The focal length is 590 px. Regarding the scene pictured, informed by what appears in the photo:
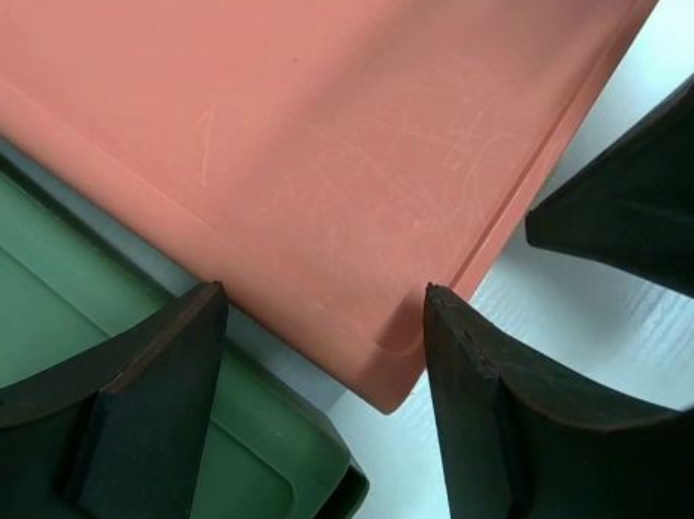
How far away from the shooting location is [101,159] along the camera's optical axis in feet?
0.474

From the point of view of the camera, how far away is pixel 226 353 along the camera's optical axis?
0.484 ft

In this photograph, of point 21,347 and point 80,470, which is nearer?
point 80,470

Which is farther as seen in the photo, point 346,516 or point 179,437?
point 346,516

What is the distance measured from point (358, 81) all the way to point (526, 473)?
115 mm

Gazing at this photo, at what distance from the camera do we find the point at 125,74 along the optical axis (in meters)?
0.148

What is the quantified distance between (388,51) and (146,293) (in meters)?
0.090

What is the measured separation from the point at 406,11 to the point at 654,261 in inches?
4.09

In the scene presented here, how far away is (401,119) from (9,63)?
102 mm

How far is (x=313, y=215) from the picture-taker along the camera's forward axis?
152 mm

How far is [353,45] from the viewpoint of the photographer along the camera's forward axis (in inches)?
6.18

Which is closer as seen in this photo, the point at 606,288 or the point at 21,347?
the point at 21,347

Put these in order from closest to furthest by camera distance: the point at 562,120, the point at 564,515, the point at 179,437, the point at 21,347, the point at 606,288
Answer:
the point at 564,515 < the point at 179,437 < the point at 21,347 < the point at 562,120 < the point at 606,288

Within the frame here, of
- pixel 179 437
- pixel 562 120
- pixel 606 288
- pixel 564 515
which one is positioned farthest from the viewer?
pixel 606 288

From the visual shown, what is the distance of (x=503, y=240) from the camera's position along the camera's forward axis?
0.517 feet

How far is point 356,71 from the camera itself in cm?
15.7

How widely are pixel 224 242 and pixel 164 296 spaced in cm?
2.1

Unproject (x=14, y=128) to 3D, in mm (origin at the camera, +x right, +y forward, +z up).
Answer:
(-83, 144, 33)

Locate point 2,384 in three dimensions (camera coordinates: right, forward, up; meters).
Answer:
(-0.082, 0.141, -0.030)

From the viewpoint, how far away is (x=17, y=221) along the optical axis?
0.143 metres

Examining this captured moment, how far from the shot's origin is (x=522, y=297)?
233 millimetres

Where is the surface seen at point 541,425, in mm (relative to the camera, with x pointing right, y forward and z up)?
(21, 63, -17)

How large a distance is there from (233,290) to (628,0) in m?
0.144
